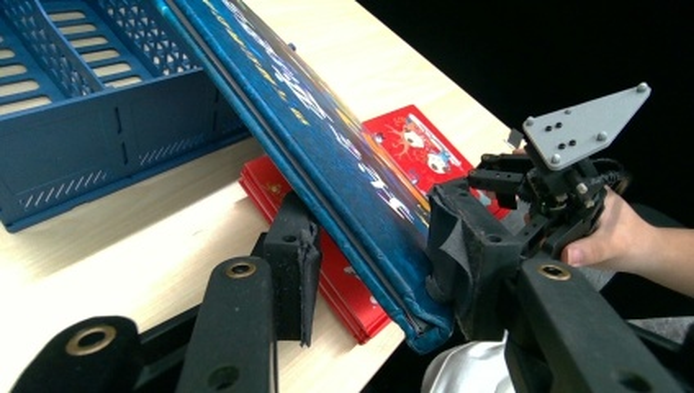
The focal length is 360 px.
Check: the file holder at (84, 123) nearer than 0.3 metres to camera?

yes

Estimate, in the real 3D scene, the distance from point (157, 208) to point (36, 300). Answer in meters.

0.098 metres

Along the viewing direction, how far away is point (565, 36)? Answer in meters.

1.017 metres

Determine whether point (157, 208) is positioned at a distance of less than 0.1 metres from the camera.

no

In terms of distance from the camera, does point (598, 174) exceed point (655, 77)?

no

